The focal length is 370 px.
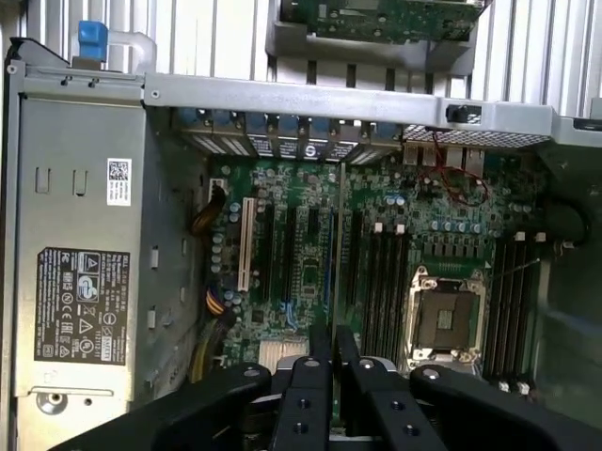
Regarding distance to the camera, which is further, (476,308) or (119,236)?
(476,308)

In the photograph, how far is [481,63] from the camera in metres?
0.373

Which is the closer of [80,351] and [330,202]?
[80,351]

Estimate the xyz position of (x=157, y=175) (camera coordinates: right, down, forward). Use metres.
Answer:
(-0.087, -0.033, 0.226)

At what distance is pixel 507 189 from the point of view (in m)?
0.359

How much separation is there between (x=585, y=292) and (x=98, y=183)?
384 mm

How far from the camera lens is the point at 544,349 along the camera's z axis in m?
0.359

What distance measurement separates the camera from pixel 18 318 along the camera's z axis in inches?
7.98

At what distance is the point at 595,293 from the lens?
308 mm

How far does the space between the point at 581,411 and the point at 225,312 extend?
1.037 ft

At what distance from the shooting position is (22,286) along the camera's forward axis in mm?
202

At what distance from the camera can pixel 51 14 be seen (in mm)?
352

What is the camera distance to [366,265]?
0.357 metres

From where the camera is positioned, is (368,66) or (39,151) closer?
(39,151)

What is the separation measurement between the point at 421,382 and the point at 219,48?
0.360 m

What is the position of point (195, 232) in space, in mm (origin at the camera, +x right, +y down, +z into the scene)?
(-82, 2, 290)

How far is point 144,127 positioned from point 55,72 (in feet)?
0.178

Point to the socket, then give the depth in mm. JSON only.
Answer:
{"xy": [445, 319], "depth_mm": 362}
